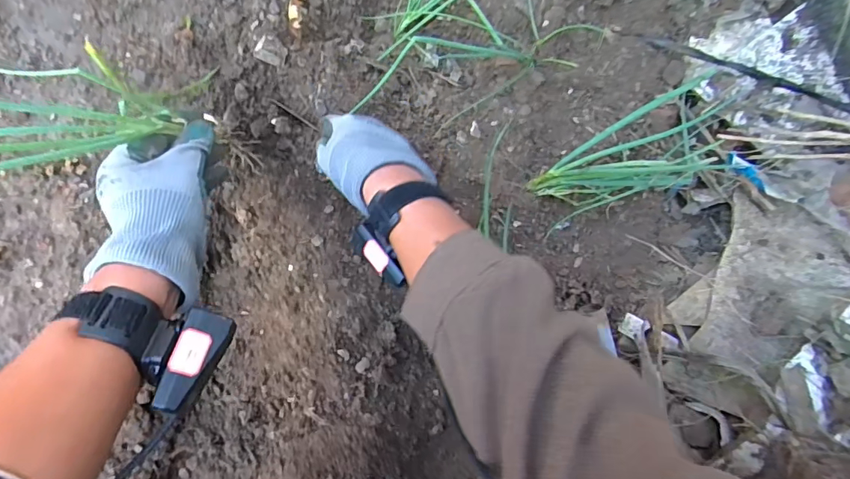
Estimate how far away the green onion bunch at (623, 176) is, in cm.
53.9
